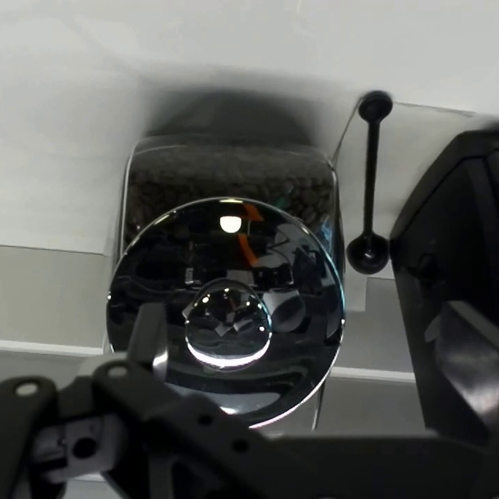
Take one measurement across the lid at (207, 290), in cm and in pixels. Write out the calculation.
True size ≈ 12.3 cm
Edge pixels: (125, 252), (336, 350)
Apparent size = √((336 - 125)² + (350 - 252)²) = 233 px
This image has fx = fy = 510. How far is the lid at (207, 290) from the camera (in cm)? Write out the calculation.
Depth = focal length · true size / apparent size = 510 · 12.3 / 233 = 26.9 cm
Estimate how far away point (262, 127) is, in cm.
36.2
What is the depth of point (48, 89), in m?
0.34
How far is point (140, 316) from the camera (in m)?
0.14
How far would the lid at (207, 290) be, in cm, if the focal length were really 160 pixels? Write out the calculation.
Depth = focal length · true size / apparent size = 160 · 12.3 / 233 = 8.4 cm
